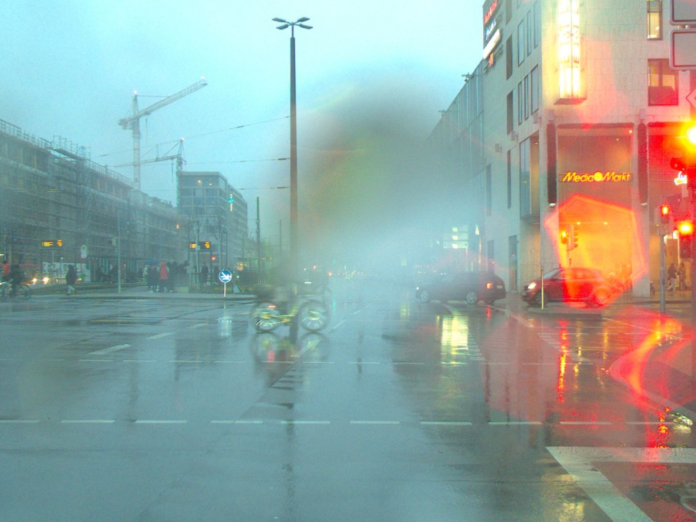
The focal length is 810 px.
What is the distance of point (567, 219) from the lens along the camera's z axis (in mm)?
48332

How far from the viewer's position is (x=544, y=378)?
4460 cm

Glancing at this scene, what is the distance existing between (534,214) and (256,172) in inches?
706

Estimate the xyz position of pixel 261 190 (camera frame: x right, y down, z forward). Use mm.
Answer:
(-4178, -3240, 39680)

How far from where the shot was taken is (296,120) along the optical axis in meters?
46.1

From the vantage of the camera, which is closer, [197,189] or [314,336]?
[314,336]

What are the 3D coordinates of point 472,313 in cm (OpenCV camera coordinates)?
(874, 353, 5643)

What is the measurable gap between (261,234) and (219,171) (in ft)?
11.5

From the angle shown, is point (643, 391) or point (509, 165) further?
point (509, 165)

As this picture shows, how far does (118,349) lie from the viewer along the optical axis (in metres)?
14.5

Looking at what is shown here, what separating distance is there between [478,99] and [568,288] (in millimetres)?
25881

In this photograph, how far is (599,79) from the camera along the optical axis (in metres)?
10.8

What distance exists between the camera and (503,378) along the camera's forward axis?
55512 millimetres

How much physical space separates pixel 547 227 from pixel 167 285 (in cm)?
2171

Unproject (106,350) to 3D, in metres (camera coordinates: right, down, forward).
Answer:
(-4.20, 1.48, 14.33)

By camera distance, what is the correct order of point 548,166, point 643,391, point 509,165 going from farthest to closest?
point 509,165
point 548,166
point 643,391

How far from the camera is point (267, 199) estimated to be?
39.7 meters

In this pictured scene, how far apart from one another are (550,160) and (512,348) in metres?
15.7

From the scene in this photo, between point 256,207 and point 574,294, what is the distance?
16.0m

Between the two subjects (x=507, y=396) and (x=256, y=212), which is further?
(x=507, y=396)

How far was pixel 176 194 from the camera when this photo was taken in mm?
39125

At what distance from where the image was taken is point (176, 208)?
39.1 metres

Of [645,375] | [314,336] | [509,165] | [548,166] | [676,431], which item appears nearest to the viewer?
[676,431]
